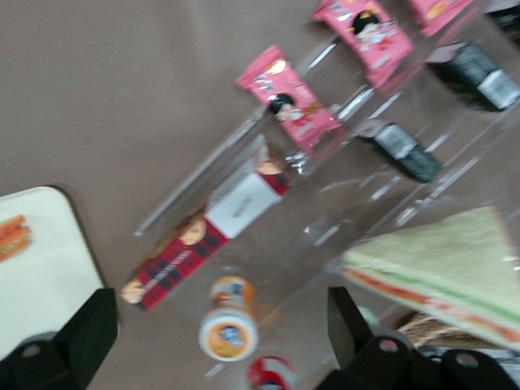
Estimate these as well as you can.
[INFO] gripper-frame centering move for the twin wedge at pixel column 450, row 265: right by 17.6 cm, down by 4.6 cm
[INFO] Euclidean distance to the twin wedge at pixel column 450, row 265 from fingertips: 22.8 cm
